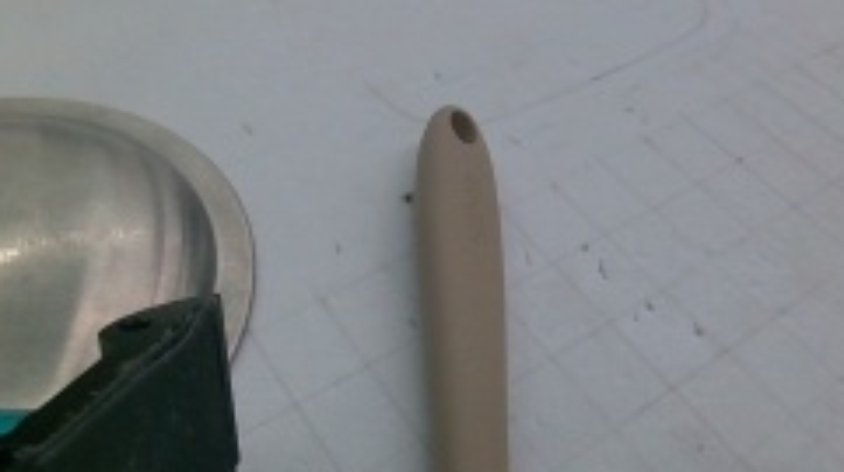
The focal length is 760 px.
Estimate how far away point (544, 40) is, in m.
0.280
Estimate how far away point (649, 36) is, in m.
0.288
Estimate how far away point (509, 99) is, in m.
0.255
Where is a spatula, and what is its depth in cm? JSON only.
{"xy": [474, 400], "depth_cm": 17.4}
